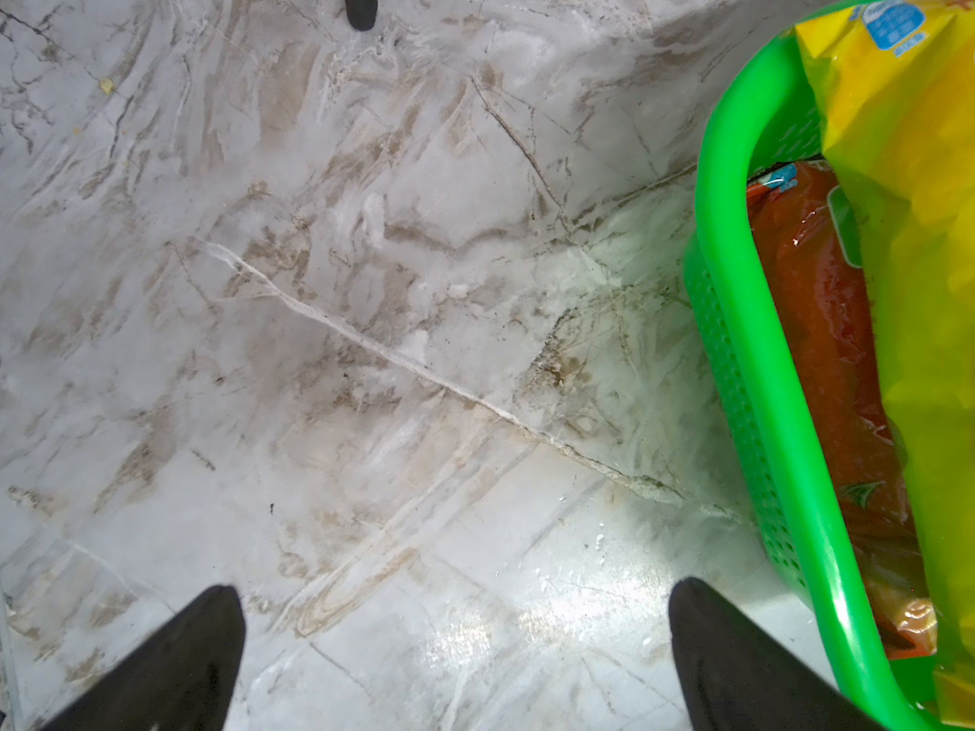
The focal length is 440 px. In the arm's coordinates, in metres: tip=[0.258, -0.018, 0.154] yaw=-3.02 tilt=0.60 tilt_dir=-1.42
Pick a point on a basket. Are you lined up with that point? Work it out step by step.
Basket: pixel (761, 129)
Where the gripper would land if it went straight down: (460, 490)
Offset right in the picture ≈ 0.108 m
Offset up in the picture ≈ 0.131 m
Picture right, in the arm's axes = (cos(yaw), sin(yaw)) = (cos(-3.02), sin(-3.02)) = (-0.993, -0.121)
Picture up, in the arm's axes = (-sin(yaw), cos(yaw)) = (0.121, -0.993)
Move = offset right × picture right + offset up × picture up = 0.108 × (-0.993, -0.121) + 0.131 × (0.121, -0.993) = (-0.091, -0.143) m
Target = tip + move = (0.258, -0.018) + (-0.091, -0.143) = (0.167, -0.161) m
Length of the move = √((-0.091)² + (-0.143)²) = 0.169 m
Lined up (within 0.02 m)? 0.169 ≥ 0.02, so no
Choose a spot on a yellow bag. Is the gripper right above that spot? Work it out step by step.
Yellow bag: pixel (949, 80)
Where the gripper would land if it went straight down: (460, 490)
Offset right in the picture ≈ 0.133 m
Offset up in the picture ≈ 0.122 m
Picture right, in the arm's axes = (cos(yaw), sin(yaw)) = (cos(-3.02), sin(-3.02)) = (-0.993, -0.121)
Picture up, in the arm's axes = (-sin(yaw), cos(yaw)) = (0.121, -0.993)
Move = offset right × picture right + offset up × picture up = 0.133 × (-0.993, -0.121) + 0.122 × (0.121, -0.993) = (-0.117, -0.137) m
Target = tip + move = (0.258, -0.018) + (-0.117, -0.137) = (0.141, -0.155) m
Length of the move = √((-0.117)² + (-0.137)²) = 0.180 m
Lined up (within 0.02 m)? 0.180 ≥ 0.02, so no
